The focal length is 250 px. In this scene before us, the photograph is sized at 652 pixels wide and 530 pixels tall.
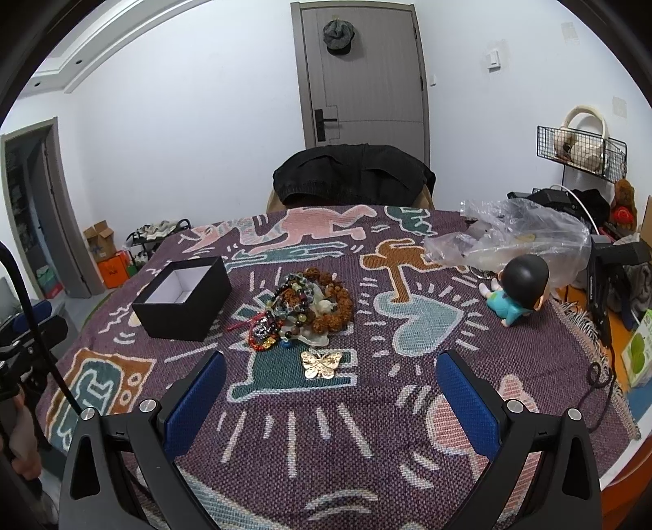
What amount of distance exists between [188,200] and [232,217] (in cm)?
42.3

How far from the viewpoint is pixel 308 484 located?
141 mm

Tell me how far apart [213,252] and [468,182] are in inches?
50.25

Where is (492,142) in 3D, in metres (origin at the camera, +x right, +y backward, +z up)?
(0.731, -0.829, 0.620)

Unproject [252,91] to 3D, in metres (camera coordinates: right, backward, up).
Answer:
(-0.539, -1.312, 1.308)

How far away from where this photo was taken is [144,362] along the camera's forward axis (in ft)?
0.813

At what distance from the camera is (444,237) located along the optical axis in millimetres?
392

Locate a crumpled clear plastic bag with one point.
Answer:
(514, 240)

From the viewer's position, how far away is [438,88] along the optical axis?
1.145 m

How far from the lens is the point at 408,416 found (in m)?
0.181

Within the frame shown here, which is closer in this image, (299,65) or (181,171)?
(299,65)

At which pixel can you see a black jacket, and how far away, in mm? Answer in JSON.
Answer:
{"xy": [353, 175], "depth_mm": 716}

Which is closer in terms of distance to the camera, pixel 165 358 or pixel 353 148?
pixel 165 358

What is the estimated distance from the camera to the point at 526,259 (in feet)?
0.714

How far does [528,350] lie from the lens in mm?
207

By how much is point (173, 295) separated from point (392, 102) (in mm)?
1766

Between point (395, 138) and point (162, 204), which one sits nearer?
point (395, 138)

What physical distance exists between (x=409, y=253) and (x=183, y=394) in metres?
0.402

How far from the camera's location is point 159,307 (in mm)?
253
